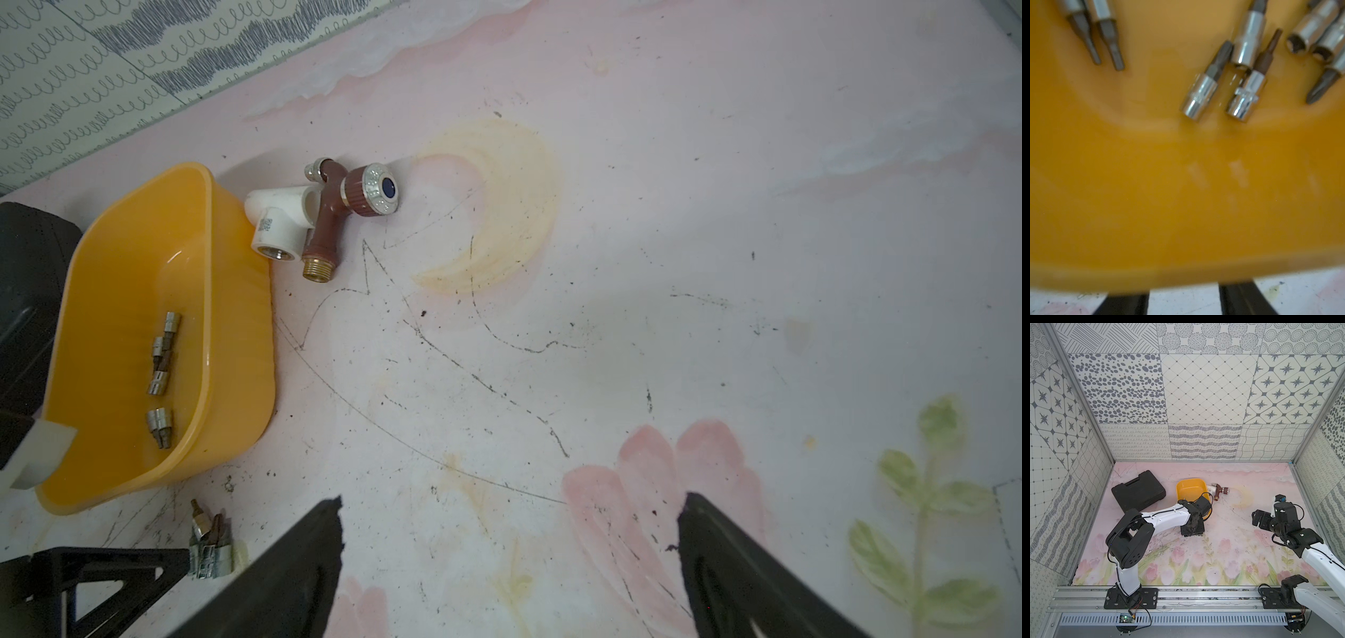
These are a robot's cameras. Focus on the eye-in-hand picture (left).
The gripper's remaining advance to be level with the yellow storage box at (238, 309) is 181 mm.
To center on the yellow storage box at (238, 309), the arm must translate left.
